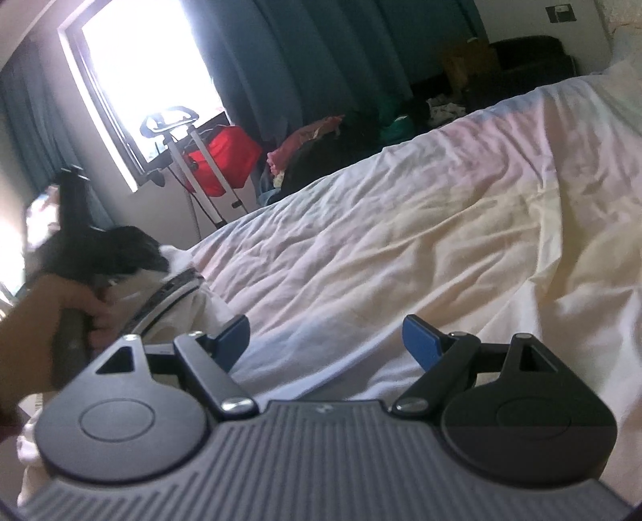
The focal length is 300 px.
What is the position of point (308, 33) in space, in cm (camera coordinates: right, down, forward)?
(-9.3, -107.7, 118.5)

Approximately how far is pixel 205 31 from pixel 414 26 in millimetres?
1086

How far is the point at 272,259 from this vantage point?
447 millimetres

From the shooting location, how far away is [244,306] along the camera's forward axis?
1.221 feet

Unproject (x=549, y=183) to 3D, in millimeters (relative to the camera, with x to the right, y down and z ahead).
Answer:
(271, -83, 284)

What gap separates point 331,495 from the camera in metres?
0.034

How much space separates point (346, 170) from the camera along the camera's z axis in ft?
1.952

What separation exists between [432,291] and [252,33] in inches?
58.95

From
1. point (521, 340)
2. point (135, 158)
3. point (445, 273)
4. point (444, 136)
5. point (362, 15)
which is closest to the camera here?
point (521, 340)

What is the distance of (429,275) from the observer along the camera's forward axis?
0.279m

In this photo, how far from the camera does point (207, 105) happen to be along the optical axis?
4.760 ft

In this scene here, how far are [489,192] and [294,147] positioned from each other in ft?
3.561

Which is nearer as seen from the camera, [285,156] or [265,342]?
[265,342]

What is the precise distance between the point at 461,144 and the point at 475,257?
278 millimetres

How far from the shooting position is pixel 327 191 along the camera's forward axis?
0.557 meters

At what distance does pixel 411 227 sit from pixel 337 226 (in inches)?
4.65

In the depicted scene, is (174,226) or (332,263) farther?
(174,226)

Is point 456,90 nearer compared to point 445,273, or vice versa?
point 445,273

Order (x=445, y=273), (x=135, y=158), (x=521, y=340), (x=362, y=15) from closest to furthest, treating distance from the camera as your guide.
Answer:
1. (x=521, y=340)
2. (x=445, y=273)
3. (x=362, y=15)
4. (x=135, y=158)

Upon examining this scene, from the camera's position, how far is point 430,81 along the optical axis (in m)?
1.349

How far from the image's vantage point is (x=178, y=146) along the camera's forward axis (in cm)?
99.5

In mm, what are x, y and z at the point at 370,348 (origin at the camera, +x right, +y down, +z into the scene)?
(35, 80, 235)

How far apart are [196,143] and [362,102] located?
32.94 inches
